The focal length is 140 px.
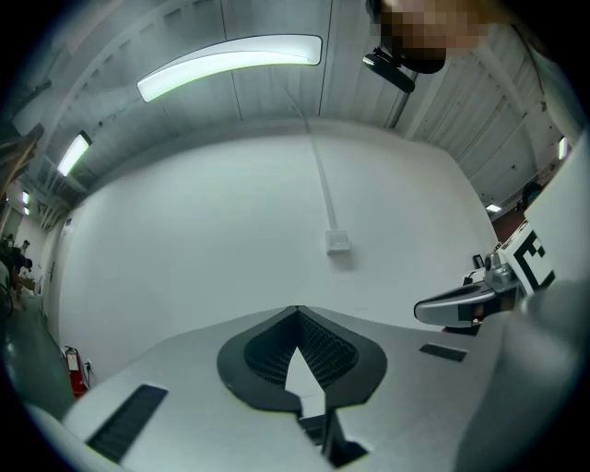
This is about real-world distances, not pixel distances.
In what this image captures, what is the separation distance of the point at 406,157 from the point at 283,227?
1.133m

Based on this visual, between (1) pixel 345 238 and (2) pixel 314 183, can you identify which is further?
(2) pixel 314 183

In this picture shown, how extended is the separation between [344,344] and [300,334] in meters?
0.045

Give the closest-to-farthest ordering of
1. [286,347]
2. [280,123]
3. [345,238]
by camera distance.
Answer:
[286,347] < [345,238] < [280,123]

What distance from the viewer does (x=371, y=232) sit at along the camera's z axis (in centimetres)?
58.4

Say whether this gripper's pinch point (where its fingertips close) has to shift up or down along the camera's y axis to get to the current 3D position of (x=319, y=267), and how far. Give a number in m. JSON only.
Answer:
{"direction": "down", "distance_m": 0.067}

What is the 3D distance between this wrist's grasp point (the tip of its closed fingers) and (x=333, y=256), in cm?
45.4

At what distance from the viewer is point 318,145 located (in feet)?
2.727

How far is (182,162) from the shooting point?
0.794 meters

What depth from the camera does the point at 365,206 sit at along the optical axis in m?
0.640

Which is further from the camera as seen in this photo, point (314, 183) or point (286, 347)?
point (314, 183)

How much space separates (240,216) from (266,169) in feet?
1.064

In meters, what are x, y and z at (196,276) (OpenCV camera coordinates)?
(-0.413, 0.166, 0.498)

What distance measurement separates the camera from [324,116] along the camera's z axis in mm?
1044

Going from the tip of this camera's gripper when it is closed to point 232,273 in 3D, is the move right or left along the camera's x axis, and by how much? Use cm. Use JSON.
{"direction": "left", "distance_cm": 25.5}

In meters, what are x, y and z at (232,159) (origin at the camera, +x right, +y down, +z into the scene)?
(-0.400, -0.493, 0.774)

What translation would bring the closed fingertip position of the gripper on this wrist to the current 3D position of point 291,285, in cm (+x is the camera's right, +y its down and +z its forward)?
(-2.3, 12.7, 38.7)

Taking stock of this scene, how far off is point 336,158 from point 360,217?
432 mm

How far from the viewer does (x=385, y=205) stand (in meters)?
0.647

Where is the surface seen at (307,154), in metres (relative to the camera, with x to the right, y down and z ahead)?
(0.072, -0.508, 0.785)

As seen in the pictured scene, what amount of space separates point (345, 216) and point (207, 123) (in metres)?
1.538

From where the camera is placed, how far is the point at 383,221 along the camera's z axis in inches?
23.93

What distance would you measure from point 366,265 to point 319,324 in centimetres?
52.7

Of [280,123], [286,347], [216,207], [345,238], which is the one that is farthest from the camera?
[280,123]

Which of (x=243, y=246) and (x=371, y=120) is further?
(x=371, y=120)

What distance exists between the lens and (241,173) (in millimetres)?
718

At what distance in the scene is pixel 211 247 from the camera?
0.549 metres
